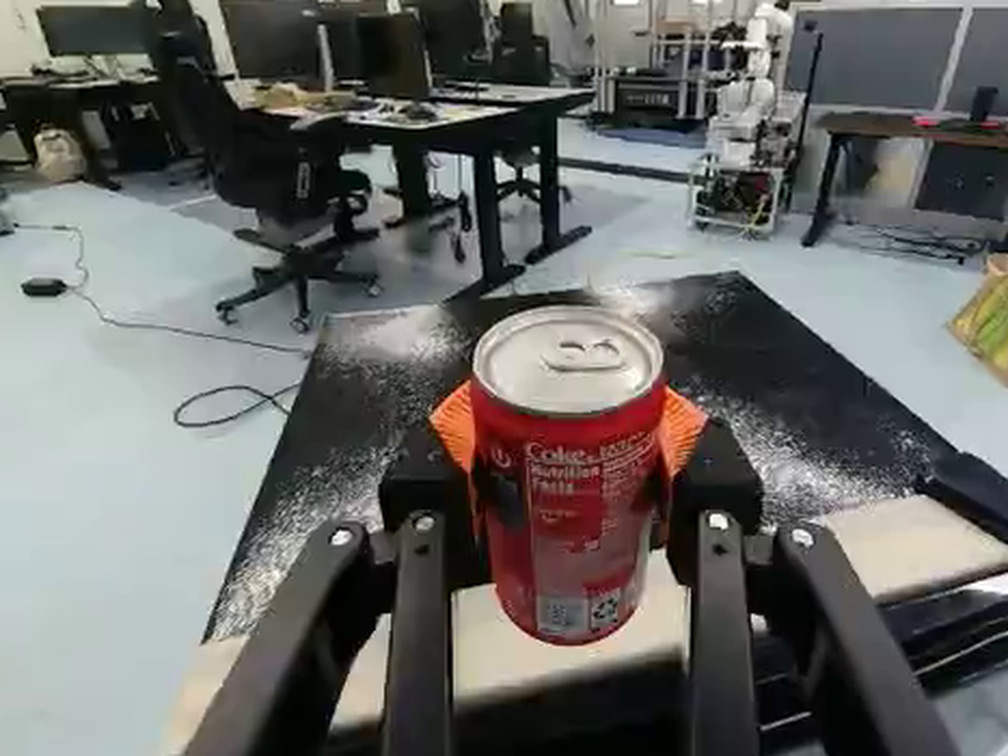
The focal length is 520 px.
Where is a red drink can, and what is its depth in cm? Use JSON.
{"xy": [564, 379], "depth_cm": 14.6}
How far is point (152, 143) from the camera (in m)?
4.510
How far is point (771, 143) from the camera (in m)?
2.969
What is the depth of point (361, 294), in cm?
239.4
